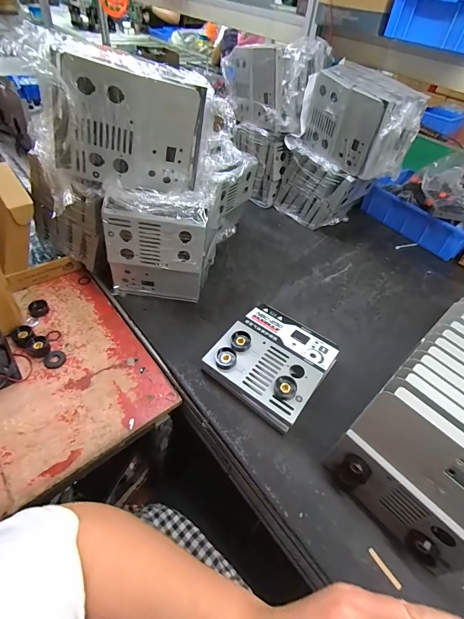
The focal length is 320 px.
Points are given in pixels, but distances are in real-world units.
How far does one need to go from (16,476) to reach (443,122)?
238.7cm

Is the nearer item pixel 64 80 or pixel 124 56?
pixel 64 80

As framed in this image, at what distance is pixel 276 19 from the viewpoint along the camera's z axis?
862 mm

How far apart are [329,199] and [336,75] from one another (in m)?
0.25

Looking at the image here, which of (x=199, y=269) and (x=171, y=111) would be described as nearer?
(x=171, y=111)

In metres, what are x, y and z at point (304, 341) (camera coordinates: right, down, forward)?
(0.117, 0.051, 0.520)

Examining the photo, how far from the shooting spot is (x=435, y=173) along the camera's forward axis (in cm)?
72.9

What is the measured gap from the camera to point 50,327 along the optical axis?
1.861ft

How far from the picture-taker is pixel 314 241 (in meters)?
0.79

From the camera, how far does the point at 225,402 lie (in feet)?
1.58

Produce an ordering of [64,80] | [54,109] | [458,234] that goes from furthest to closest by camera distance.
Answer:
[458,234] > [54,109] > [64,80]

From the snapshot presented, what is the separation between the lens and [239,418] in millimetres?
467

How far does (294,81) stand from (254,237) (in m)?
0.35

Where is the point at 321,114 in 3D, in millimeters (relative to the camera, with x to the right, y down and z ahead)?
(198, -430, 682)

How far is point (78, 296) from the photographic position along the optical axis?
0.62 metres

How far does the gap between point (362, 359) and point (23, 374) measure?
53.9 cm

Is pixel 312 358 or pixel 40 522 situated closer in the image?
pixel 40 522

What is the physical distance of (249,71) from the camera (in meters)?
0.73

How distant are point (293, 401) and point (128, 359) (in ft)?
0.91

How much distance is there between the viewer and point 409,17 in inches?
22.50

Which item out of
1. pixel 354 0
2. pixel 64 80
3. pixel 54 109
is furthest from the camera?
pixel 354 0

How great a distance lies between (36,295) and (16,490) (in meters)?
0.33

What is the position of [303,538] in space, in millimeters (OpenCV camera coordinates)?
(81, 260, 381)
